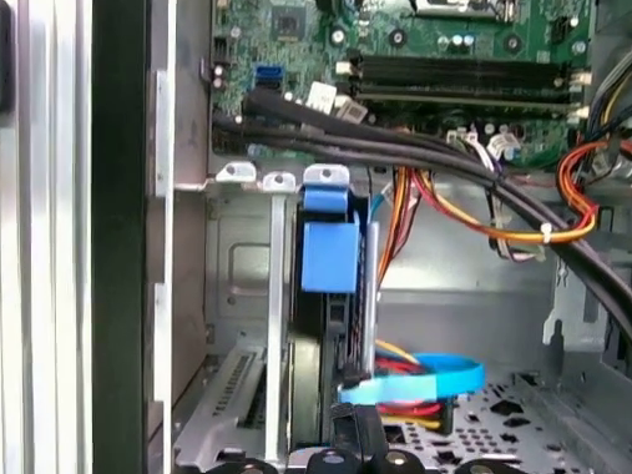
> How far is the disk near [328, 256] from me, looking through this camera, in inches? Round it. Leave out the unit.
7
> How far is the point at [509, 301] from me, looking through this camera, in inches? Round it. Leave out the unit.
14
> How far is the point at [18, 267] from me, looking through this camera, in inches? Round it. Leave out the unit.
14
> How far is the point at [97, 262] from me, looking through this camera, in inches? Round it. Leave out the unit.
7
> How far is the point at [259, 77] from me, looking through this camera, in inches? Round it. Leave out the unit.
12
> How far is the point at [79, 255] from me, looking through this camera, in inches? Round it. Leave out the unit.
14
